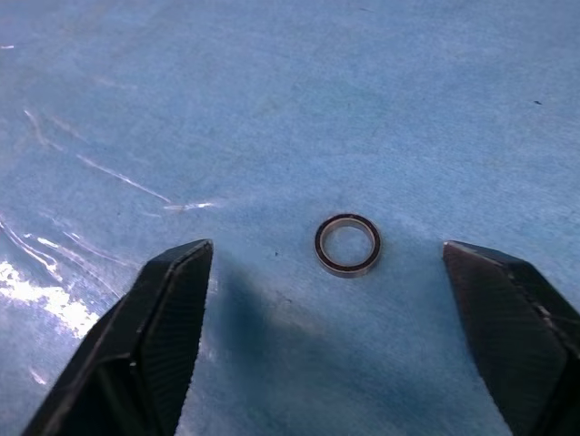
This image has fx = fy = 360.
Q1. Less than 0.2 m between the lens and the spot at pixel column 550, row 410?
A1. Yes

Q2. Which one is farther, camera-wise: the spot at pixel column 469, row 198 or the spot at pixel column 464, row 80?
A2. The spot at pixel column 464, row 80

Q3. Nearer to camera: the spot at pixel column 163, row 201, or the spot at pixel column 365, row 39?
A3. The spot at pixel column 163, row 201

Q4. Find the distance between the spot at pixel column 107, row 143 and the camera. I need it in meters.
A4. Roughly 0.149 m

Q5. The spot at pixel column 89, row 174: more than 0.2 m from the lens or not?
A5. No

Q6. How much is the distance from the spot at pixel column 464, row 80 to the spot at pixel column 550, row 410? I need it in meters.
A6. Roughly 0.114 m

